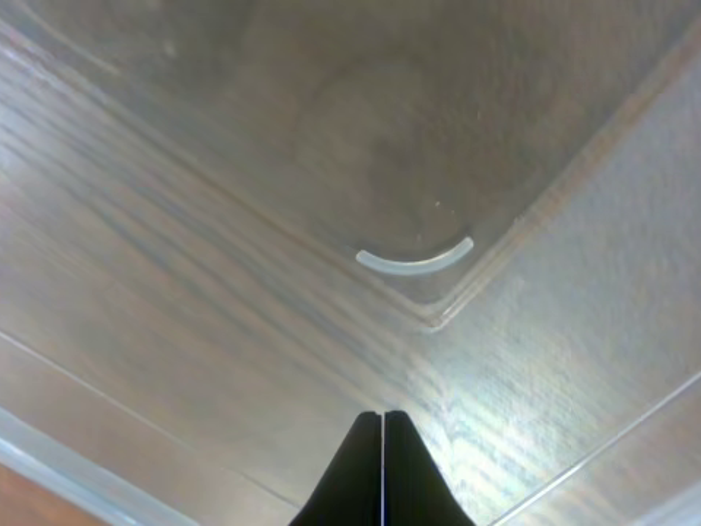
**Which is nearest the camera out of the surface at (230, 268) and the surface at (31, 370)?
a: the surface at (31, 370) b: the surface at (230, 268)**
b

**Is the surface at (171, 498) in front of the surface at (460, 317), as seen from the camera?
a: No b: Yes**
a

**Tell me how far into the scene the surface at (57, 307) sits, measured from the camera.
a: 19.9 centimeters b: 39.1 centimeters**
a

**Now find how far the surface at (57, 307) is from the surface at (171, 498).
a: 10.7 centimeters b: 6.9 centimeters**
a

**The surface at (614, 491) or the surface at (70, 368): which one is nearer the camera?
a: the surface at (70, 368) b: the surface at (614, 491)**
b

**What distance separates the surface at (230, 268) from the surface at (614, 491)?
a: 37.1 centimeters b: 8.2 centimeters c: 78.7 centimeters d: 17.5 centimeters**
d

